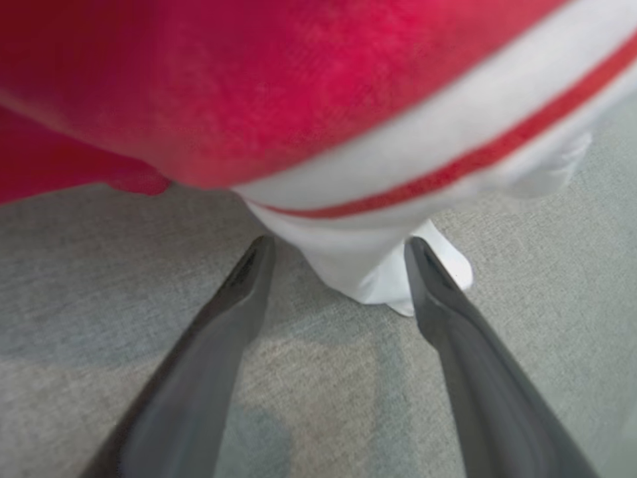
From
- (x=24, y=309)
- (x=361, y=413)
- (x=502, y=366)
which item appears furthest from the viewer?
(x=361, y=413)

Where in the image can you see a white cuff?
[368,265]

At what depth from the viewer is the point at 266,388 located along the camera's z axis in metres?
0.099

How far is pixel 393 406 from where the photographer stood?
0.372ft

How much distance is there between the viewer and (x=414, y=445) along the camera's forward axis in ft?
0.368

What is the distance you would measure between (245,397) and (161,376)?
40 millimetres

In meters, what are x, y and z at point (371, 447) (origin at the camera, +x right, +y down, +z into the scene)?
(0.017, 0.068, 0.106)

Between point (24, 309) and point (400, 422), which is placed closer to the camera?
point (24, 309)

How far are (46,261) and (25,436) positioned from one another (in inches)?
1.71

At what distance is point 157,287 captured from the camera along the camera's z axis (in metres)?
0.098

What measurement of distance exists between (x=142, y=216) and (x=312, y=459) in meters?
0.091

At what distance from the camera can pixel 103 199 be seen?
4.04 inches

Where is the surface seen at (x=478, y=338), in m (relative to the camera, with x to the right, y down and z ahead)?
(0.033, 0.020, 0.065)

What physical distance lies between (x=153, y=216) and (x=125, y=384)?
0.050 meters

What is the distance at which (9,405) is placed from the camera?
0.249 ft

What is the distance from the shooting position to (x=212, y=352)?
0.223 feet

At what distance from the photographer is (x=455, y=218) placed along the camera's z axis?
0.143m

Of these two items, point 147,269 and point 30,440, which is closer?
point 30,440
